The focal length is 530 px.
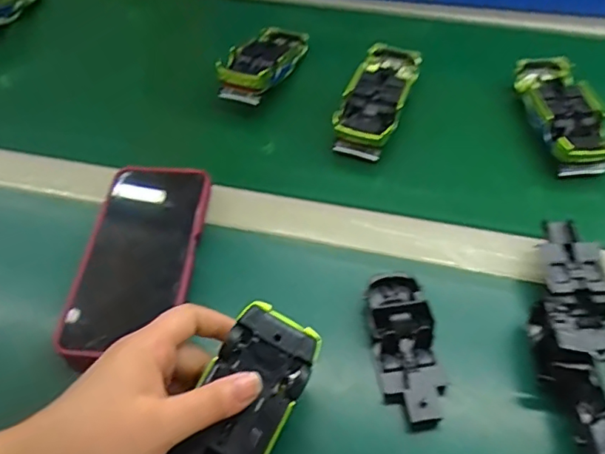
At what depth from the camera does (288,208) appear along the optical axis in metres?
0.435

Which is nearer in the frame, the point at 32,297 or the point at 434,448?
the point at 434,448

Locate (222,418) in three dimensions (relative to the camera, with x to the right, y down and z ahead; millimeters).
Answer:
(-42, 100, 277)

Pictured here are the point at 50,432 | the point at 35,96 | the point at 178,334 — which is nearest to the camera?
the point at 50,432

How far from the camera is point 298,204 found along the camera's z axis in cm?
43.8

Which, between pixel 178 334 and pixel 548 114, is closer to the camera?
pixel 178 334

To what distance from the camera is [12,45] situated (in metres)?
0.618

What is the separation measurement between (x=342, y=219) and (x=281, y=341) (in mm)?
142

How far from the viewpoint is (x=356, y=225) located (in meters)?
0.419

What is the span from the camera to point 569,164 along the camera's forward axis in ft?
1.452

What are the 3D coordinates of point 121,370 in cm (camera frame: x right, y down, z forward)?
(-9.1, 7.3, 26.7)

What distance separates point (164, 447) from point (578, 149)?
0.382 metres

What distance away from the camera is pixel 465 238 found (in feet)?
1.344

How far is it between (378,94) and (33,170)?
310 mm

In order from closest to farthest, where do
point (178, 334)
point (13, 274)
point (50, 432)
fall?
point (50, 432) < point (178, 334) < point (13, 274)

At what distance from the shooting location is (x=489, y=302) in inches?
14.94

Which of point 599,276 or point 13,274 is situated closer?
point 599,276

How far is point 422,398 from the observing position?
330mm

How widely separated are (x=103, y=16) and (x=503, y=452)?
65.9 cm

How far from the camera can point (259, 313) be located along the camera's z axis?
1.023 feet

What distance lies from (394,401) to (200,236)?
0.188m

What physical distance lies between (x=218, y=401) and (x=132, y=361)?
4.9 cm

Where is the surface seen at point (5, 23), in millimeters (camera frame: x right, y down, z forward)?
(-328, -225, 584)
